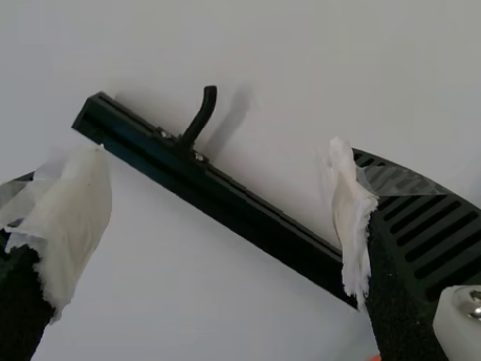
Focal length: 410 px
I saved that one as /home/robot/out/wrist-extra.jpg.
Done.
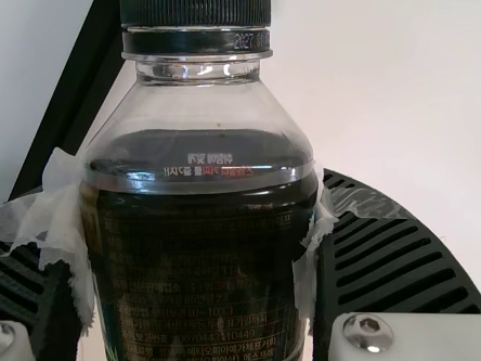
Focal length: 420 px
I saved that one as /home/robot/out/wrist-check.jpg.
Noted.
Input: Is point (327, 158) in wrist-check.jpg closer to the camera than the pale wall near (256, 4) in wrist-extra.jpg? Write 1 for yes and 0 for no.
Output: 0
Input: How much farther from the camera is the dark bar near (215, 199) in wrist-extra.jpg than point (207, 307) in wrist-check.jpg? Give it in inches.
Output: 14.8 inches
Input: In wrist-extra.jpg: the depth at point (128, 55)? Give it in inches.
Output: About 18.3 inches
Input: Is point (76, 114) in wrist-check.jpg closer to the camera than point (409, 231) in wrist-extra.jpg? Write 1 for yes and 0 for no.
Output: 0
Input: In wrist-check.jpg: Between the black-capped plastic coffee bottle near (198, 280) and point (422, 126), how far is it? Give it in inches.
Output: About 18.1 inches
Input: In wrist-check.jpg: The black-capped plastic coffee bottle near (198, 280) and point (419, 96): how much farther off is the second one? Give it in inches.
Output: About 14.4 inches
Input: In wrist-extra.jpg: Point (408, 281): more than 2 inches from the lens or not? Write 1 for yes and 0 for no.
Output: 1
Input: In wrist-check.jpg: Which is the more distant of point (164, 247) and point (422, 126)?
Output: Point (422, 126)
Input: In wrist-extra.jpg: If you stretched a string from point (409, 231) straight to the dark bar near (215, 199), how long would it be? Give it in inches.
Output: About 15.2 inches
